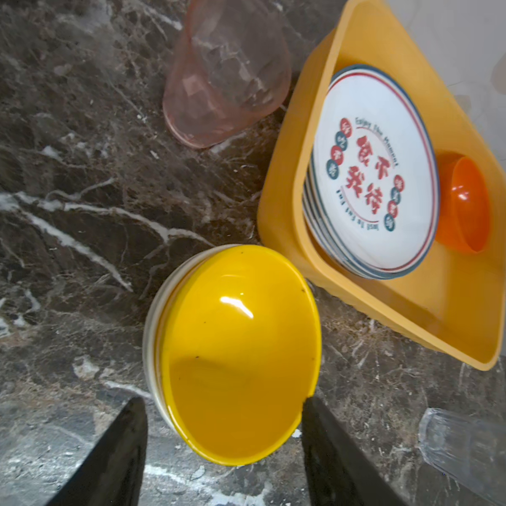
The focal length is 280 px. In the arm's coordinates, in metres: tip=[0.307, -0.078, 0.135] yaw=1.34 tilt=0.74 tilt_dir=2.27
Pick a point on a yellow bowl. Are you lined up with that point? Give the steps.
Yellow bowl: at (239, 350)
Where the gripper would land if lowered vertically: (174, 378)
Error right in the image: about 0.063 m
Error up in the image: about -0.002 m
Image right, in the arm's axes = (cos(yaw), sin(yaw)) = (cos(1.34), sin(1.34)) = (0.229, 0.973)
Image up, in the arm's axes = (-sin(yaw), cos(yaw)) = (-0.973, 0.229)
Move = error right * image right + error up * image up = 0.063 * (0.229, 0.973) + (-0.002) * (-0.973, 0.229) = (0.016, 0.061) m
Target = tip + move = (0.307, -0.078) + (0.016, 0.061) = (0.323, -0.017) m
Distance to move = sqrt(0.016^2 + 0.061^2) = 0.063 m
Lined up (within 0.02 m)? 0.063 >= 0.02, so no
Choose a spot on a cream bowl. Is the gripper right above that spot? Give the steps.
Cream bowl: at (156, 315)
Where the gripper would land if lowered vertically: (174, 378)
Error right in the image: about -0.004 m
Error up in the image: about 0.027 m
Image right, in the arm's axes = (cos(yaw), sin(yaw)) = (cos(1.34), sin(1.34)) = (0.229, 0.973)
Image up, in the arm's axes = (-sin(yaw), cos(yaw)) = (-0.973, 0.229)
Move = error right * image right + error up * image up = -0.004 * (0.229, 0.973) + 0.027 * (-0.973, 0.229) = (-0.027, 0.002) m
Target = tip + move = (0.307, -0.078) + (-0.027, 0.002) = (0.280, -0.076) m
Distance to move = sqrt((-0.027)^2 + 0.002^2) = 0.027 m
Lined up (within 0.02 m)? 0.027 >= 0.02, so no
